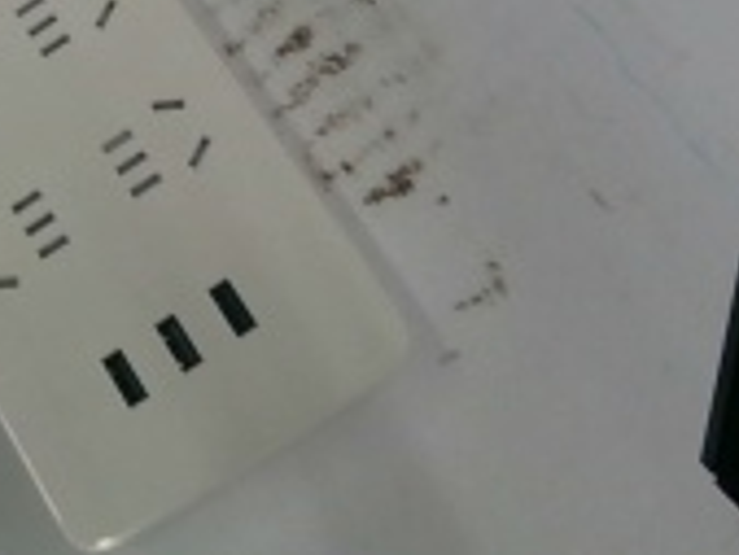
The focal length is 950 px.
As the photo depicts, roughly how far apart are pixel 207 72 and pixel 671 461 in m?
0.13

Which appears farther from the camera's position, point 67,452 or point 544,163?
point 544,163

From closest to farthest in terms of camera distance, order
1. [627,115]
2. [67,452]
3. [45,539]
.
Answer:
[67,452] < [45,539] < [627,115]

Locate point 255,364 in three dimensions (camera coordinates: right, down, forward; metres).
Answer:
(-0.024, 0.018, 0.202)

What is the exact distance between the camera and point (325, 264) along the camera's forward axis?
0.675ft

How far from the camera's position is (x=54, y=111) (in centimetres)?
21.1

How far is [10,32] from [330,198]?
3.45 inches

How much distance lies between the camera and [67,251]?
205 mm

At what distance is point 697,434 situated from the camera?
23.1 cm

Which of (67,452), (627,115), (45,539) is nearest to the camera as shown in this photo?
(67,452)

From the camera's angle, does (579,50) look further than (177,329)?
Yes

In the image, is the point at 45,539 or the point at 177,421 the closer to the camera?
the point at 177,421

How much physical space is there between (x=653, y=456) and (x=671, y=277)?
4.1 centimetres

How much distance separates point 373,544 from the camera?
22.5 cm

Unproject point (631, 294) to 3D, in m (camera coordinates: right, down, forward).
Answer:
(0.058, 0.004, 0.236)

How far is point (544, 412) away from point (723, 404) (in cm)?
12.5

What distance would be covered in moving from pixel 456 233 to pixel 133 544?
4.21 inches

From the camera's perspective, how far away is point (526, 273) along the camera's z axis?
0.774ft

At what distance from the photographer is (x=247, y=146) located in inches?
8.27

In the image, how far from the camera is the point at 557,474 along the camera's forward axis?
228 millimetres

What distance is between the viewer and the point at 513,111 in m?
0.24

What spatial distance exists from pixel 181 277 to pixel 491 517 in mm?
88

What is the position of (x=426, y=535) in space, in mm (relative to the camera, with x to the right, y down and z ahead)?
(11, 58, 225)
